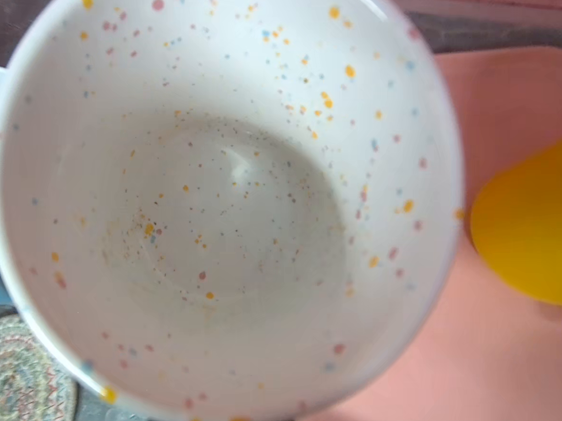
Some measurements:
Point column 25, row 356 is how far from the camera? about 20.8 centimetres
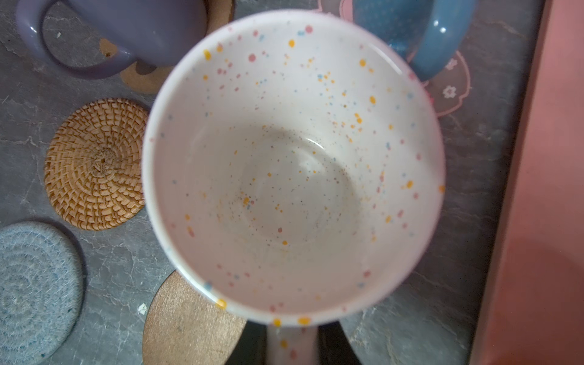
Point column 474, row 135 is how far from the camera? about 15.6 centimetres
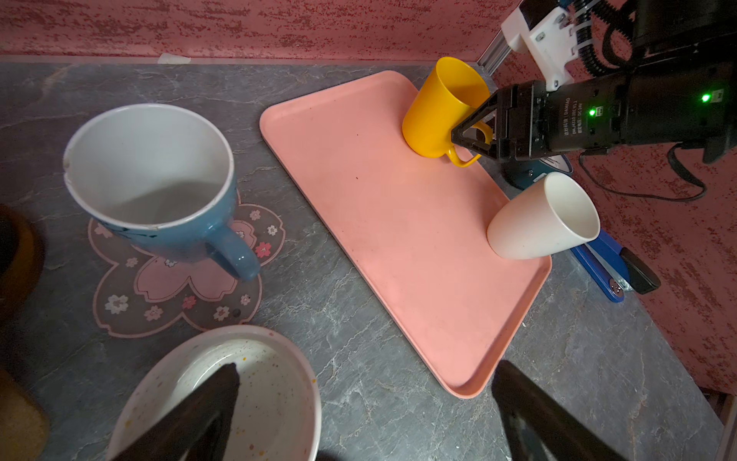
Point column 73, row 267 is how far from the camera? about 20.5 centimetres
